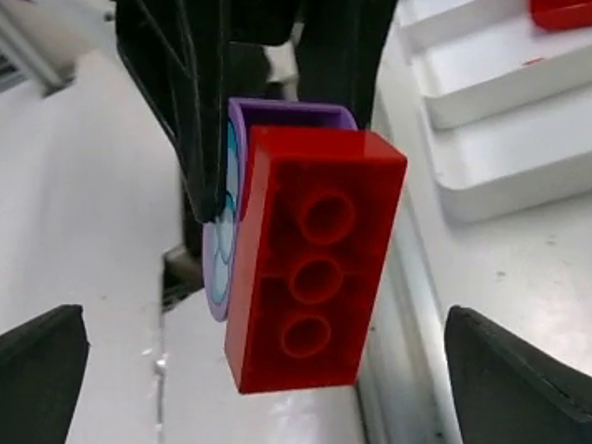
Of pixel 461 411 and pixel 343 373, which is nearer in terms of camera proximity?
pixel 461 411

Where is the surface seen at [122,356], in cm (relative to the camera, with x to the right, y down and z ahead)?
(-14.0, 10.9, 52.2)

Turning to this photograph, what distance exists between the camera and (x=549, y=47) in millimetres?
522

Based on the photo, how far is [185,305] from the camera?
0.524 metres

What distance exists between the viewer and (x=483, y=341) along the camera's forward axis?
11.9cm

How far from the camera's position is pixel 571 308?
1.320ft

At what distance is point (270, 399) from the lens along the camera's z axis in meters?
0.442

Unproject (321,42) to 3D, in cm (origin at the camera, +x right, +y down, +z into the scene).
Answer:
(0.8, -5.4, 19.7)

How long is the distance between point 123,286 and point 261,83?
218 millimetres

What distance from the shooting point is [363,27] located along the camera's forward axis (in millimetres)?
176

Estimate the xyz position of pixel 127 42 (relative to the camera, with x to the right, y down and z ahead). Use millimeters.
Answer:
(-53, -56, 205)

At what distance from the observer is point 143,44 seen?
0.204 m

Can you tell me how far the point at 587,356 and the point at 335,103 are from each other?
278 millimetres

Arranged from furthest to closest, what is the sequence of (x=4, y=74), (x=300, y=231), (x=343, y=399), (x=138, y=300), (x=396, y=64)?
(x=4, y=74), (x=396, y=64), (x=138, y=300), (x=343, y=399), (x=300, y=231)

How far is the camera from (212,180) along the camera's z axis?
168 millimetres

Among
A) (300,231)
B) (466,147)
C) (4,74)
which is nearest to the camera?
(300,231)

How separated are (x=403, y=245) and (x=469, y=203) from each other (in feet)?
0.208

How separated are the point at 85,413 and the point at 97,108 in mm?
362

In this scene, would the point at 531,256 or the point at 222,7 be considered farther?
the point at 531,256

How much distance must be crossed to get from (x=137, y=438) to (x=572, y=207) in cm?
34.8

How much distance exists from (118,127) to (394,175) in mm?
600

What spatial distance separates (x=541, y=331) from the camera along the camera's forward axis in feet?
1.317

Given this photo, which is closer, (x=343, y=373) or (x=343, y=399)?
(x=343, y=373)
